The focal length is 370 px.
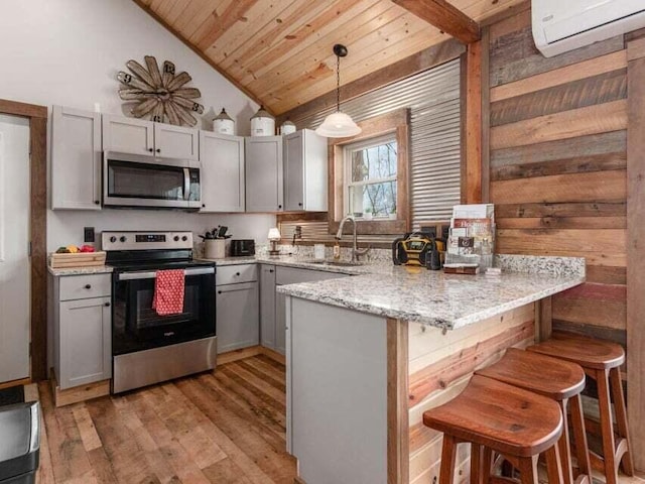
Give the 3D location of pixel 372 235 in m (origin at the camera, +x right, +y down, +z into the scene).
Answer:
(0.45, -0.06, 3.30)

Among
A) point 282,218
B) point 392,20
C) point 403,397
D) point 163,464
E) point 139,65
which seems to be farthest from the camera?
point 282,218

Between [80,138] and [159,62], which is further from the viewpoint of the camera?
[159,62]

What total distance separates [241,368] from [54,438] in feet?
4.54

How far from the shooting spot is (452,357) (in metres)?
1.49

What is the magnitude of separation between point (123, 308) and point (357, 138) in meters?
2.41

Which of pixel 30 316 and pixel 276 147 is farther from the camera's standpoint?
pixel 276 147

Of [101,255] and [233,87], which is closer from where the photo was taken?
[101,255]

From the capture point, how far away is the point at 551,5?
1896 millimetres

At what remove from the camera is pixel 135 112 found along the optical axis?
3.37 metres

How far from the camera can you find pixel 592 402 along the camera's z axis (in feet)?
6.57

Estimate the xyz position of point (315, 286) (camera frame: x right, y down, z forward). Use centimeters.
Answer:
(-3, 21, 173)

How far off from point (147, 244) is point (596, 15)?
3468 millimetres

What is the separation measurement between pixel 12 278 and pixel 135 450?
190 cm

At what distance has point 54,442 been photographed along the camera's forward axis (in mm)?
2117

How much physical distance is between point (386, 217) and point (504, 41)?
60.0 inches

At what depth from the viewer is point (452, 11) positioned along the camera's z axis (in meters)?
2.16

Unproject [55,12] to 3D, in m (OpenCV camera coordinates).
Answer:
(-2.24, -1.92, 3.10)

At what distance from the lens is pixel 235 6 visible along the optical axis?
3039mm

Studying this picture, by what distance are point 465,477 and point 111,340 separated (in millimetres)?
2461

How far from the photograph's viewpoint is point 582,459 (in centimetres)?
156

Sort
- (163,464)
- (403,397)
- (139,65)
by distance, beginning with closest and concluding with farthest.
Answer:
(403,397)
(163,464)
(139,65)

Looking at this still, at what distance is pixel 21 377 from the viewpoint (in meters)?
2.99
